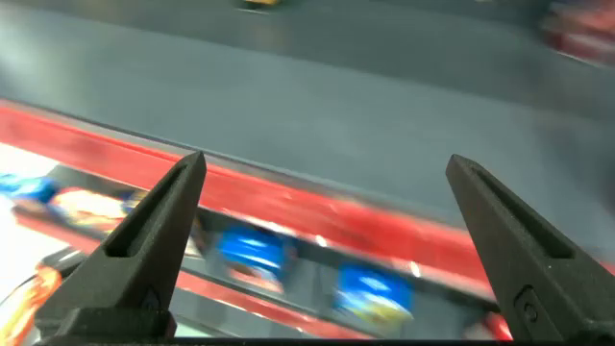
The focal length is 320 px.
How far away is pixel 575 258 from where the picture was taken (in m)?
0.07

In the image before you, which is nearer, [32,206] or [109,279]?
[109,279]

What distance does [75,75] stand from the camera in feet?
0.94

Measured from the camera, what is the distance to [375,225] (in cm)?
21.6

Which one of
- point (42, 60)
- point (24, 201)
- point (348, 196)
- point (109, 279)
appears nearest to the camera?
point (109, 279)

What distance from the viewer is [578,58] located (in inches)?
11.61

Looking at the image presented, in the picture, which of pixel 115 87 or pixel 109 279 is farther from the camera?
pixel 115 87

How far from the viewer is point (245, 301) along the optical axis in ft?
1.74

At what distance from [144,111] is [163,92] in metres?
0.03

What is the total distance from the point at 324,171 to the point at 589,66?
0.28 meters

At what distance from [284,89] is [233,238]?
0.852ft

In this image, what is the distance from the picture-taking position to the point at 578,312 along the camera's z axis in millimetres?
63

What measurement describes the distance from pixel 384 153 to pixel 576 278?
6.74 inches

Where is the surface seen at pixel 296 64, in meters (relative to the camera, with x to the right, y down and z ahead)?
(-0.009, -0.103, 0.298)

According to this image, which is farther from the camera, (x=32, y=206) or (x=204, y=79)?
(x=32, y=206)

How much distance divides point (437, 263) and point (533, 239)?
0.463 feet

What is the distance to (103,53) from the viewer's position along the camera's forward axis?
1.014ft

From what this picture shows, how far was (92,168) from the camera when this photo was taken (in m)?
0.27

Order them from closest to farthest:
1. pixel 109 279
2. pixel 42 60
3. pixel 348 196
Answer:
pixel 109 279 < pixel 348 196 < pixel 42 60

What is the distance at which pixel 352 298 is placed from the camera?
444 mm

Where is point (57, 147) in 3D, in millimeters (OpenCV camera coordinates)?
(-217, -22, 271)

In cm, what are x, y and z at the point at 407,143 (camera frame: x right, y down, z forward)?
(7.8, -2.3, 24.2)

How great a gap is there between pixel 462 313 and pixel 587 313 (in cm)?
54.3
